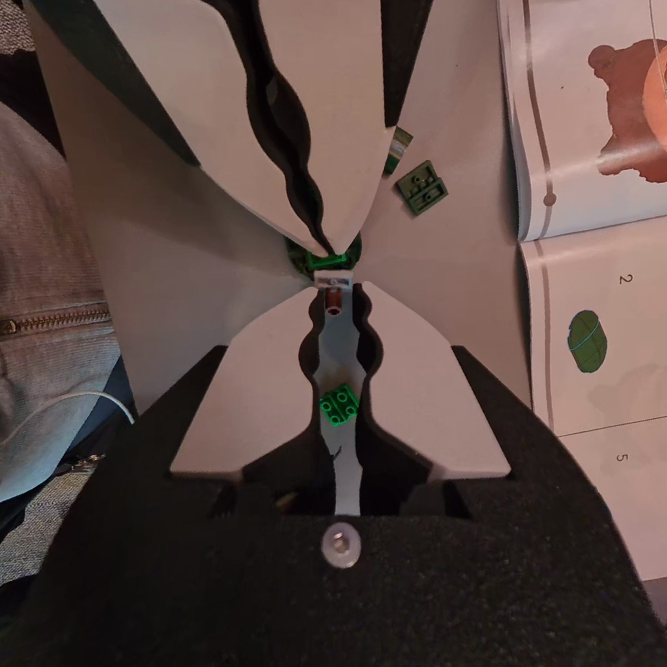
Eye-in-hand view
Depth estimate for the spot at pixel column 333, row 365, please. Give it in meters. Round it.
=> It's roughly 0.16 m from the lens.
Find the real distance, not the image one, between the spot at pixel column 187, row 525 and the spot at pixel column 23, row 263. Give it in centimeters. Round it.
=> Estimated: 18 cm.
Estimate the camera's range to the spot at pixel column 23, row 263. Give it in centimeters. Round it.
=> That's 16 cm.
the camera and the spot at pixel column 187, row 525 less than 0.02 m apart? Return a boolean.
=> false
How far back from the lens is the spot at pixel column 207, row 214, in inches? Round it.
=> I'd say 6 in.
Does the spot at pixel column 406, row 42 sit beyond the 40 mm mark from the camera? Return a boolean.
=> true
